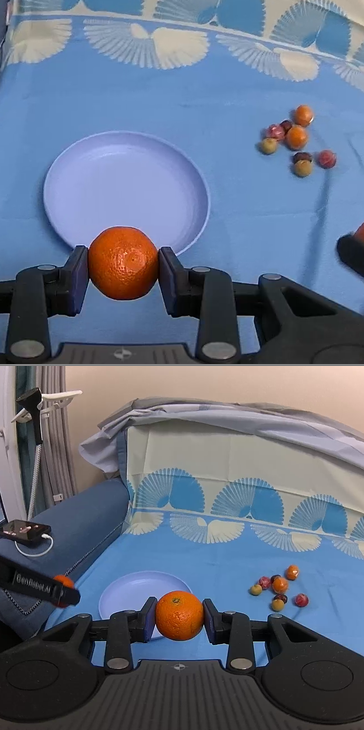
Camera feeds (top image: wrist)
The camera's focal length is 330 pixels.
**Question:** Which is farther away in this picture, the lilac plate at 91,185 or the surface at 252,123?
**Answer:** The surface at 252,123

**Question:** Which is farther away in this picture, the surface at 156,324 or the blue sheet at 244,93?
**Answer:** The blue sheet at 244,93

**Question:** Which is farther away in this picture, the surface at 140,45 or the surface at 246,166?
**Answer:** The surface at 140,45

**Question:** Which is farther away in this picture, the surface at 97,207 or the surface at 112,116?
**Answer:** The surface at 112,116

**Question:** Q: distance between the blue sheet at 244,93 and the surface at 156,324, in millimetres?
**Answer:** 449 mm

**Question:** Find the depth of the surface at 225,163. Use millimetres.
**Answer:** 484 mm

